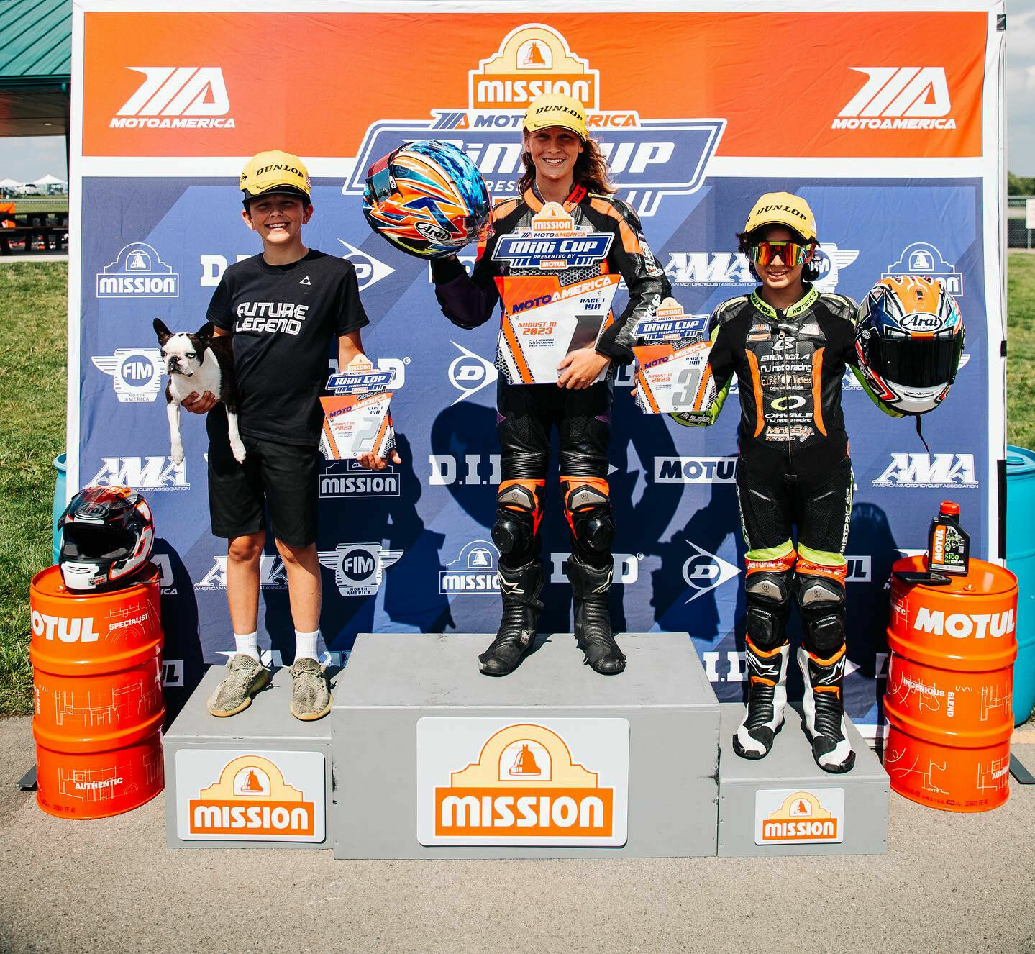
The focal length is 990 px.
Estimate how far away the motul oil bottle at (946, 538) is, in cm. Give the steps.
Edge pixels: (951, 501), (947, 576)
Real span ≈ 29.0 cm
Span in pixels = √((951 − 947)² + (576 − 501)²) = 75 px
Distance from the camera = focal length × real span / span in pixels = 990 × 29.0 / 75 = 382.8 cm
